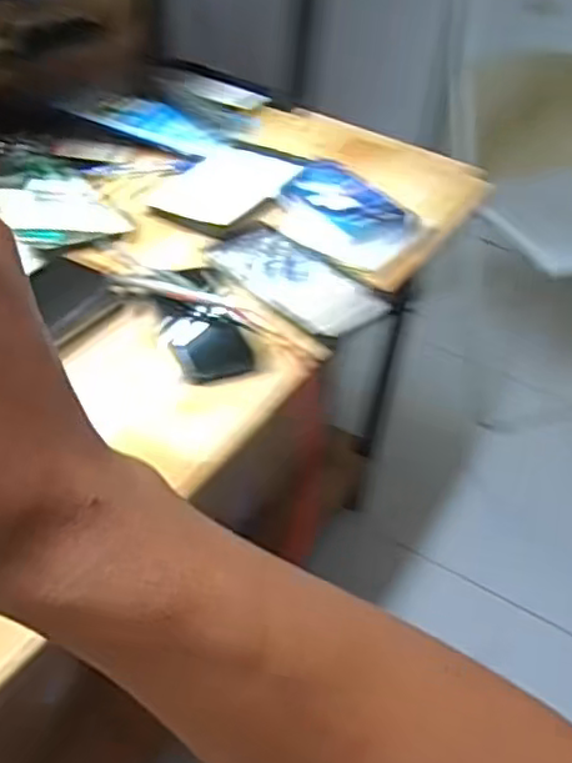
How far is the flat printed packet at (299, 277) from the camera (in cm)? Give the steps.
Opposite edges: (229, 239), (365, 326)
True size ~ 15.4 cm
Size in the image = sqrt((365 - 229)**2 + (326 - 239)**2) = 161 px
Focal length ~ 760 px
Distance = focal length * true size / size in the image = 760 * 15.4 / 161 = 72.7 cm
